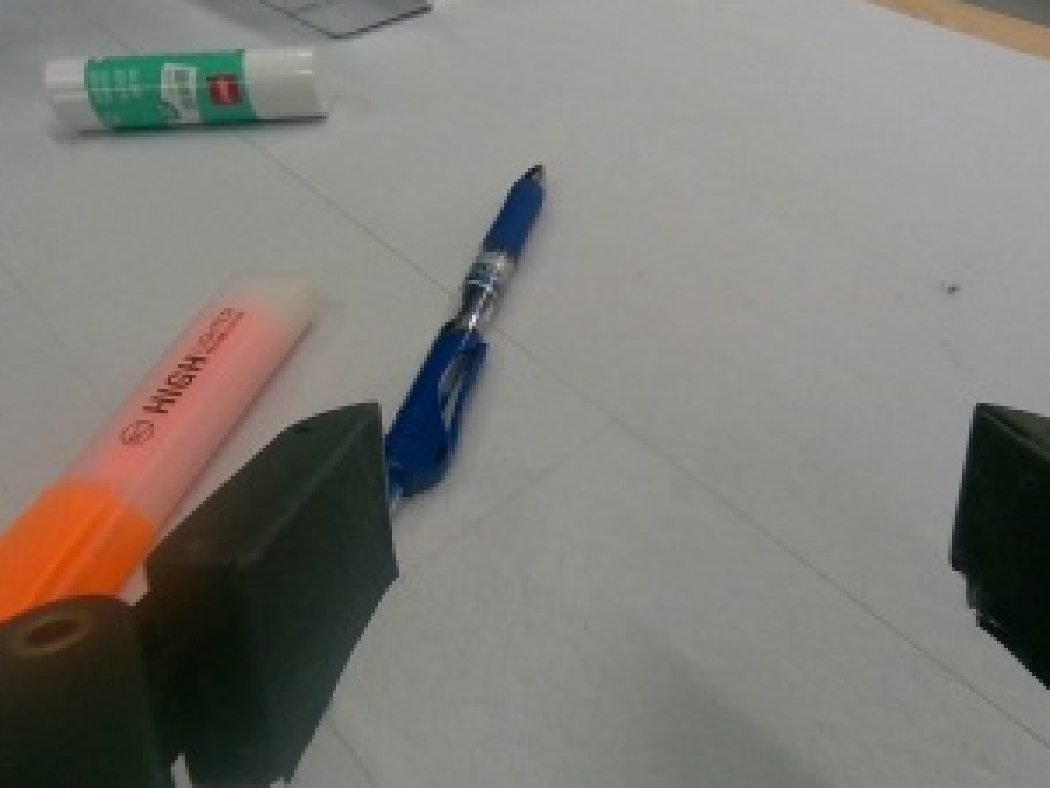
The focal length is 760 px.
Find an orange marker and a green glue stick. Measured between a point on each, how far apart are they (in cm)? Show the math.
Orange marker: pixel (71, 548), depth ≈ 14.8 cm
Green glue stick: pixel (215, 85), depth ≈ 27.9 cm
Gap across the image ≈ 15.1 cm
Depth gap = 27.9 − 14.8 = 13.1 cm
Distance = √(gap across the image² + depth gap²) = √(15.1² + 13.1²) = 20.0 cm
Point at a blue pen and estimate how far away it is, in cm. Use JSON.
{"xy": [421, 436], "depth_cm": 17.7}
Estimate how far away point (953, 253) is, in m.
0.244
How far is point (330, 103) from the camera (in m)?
0.308
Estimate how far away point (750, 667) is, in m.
0.150
